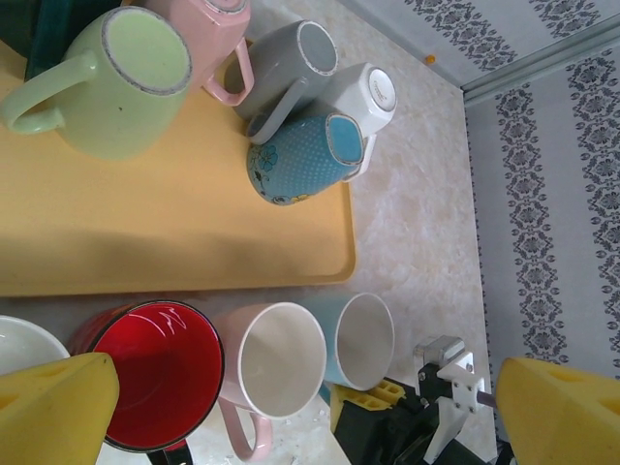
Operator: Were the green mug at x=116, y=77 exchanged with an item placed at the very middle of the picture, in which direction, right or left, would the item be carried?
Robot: Left.
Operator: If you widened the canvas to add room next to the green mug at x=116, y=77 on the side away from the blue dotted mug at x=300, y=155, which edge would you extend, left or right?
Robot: Left.
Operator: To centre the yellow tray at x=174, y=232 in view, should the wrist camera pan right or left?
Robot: Left.
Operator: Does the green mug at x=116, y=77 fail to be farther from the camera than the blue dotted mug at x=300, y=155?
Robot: Yes.
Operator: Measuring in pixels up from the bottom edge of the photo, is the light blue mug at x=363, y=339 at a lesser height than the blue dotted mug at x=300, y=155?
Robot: Yes.
